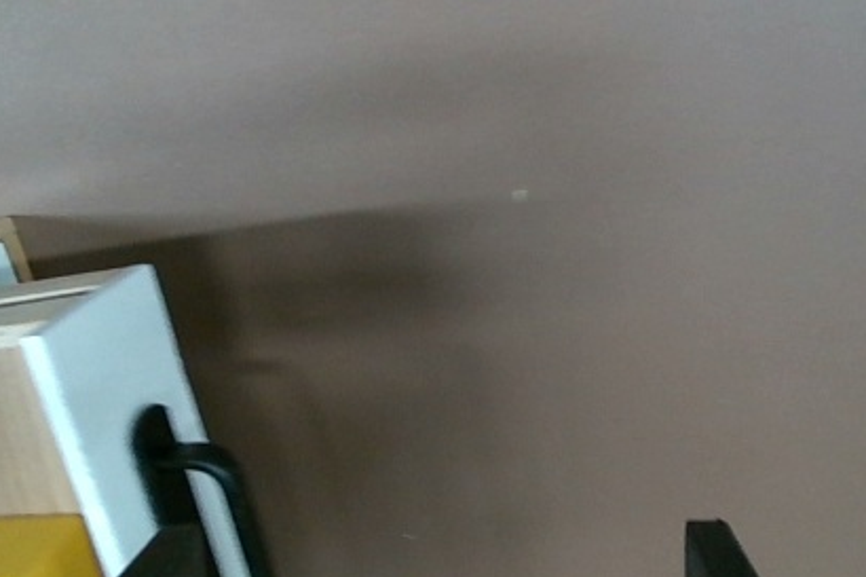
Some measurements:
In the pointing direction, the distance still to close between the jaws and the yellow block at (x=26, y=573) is 18.1 centimeters.
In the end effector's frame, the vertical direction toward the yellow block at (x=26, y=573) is down.
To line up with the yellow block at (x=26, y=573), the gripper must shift left.
